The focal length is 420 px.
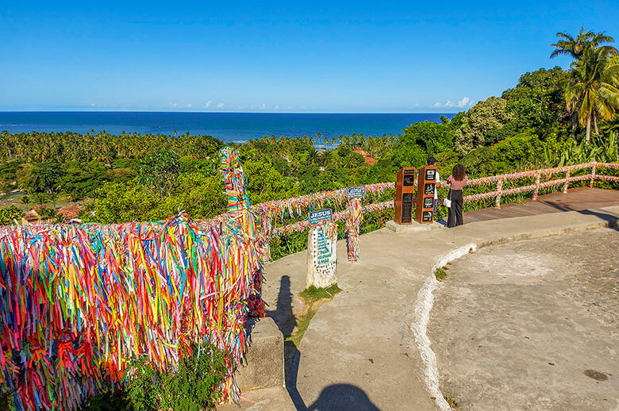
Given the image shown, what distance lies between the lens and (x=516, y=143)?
28578 millimetres

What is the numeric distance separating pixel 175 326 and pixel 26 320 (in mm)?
1008

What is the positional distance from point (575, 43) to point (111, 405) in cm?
4224

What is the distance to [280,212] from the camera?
7.75 meters

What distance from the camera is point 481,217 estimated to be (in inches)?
426

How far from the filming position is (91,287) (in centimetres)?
305

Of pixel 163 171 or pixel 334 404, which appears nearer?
pixel 334 404

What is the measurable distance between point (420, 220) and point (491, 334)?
4.48m

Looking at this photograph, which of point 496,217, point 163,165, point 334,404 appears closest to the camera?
point 334,404

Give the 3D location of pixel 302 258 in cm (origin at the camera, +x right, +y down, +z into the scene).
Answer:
(-12, 98, 777)

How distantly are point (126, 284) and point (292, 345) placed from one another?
235 cm

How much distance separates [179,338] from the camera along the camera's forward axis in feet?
11.0

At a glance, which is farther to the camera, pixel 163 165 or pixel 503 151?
pixel 163 165

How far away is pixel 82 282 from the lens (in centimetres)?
302

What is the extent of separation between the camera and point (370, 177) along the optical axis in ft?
162

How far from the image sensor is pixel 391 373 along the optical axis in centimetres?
425

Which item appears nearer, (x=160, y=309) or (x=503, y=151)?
(x=160, y=309)

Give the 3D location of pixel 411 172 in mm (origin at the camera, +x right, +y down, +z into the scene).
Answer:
(2216, -716, 9109)

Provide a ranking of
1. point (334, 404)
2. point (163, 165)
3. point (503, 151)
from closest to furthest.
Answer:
point (334, 404) → point (503, 151) → point (163, 165)

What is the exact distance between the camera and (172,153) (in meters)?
36.0

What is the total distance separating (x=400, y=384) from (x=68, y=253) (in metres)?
3.15

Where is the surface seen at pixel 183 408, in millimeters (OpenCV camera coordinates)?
(-995, 1604, 3316)

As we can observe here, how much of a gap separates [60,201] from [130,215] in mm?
53771
